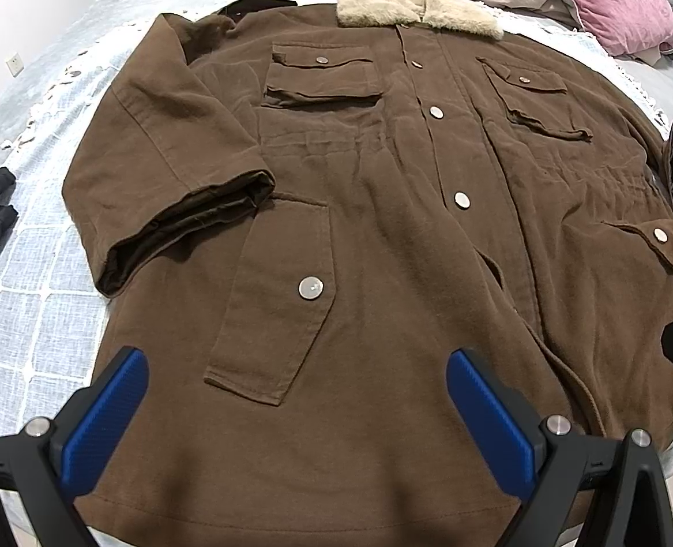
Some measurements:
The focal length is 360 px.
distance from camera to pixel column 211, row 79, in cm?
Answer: Looks like 32.8 cm.
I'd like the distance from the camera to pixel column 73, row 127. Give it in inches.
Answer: Somewhere near 12.5 in.
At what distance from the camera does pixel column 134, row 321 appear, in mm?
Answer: The depth is 206 mm.
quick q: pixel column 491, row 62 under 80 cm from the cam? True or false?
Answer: true
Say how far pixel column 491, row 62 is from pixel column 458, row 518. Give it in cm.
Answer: That's roughly 50.2 cm.
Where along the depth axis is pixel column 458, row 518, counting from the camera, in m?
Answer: About 0.160 m.
